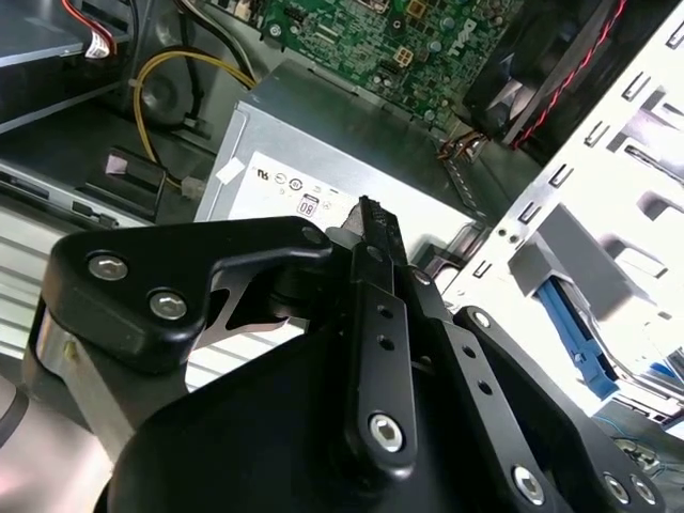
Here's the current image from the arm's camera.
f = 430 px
[request] Pixel x=521, y=28 to pixel x=369, y=223, how far in mm?
[reply] approx. 171mm
[request] Pixel x=659, y=466 — depth in mm?
[reply] approx. 1833mm
[request] what depth is pixel x=665, y=146 at
Use mm.
[reply] approx. 344mm
[request] closer one? pixel x=612, y=360 / pixel x=36, y=110
[reply] pixel x=36, y=110
